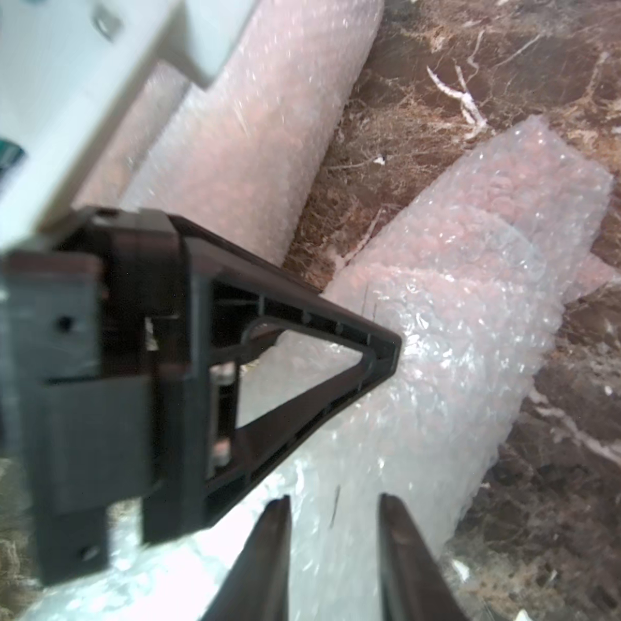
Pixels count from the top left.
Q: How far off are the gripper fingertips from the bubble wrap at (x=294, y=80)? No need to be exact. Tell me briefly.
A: The bubble wrap at (x=294, y=80) is located 9 in from the end effector's fingertips.
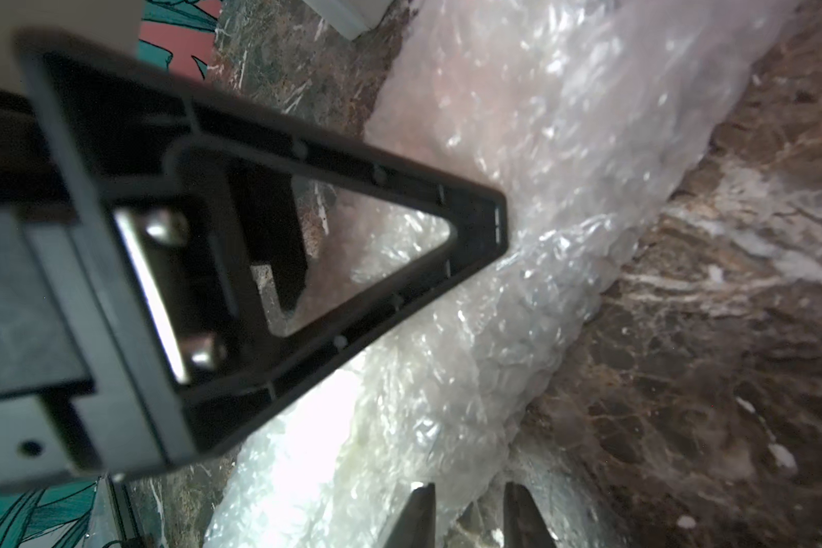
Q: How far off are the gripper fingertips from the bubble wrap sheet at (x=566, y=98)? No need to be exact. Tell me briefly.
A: The bubble wrap sheet at (x=566, y=98) is located 4 in from the end effector's fingertips.
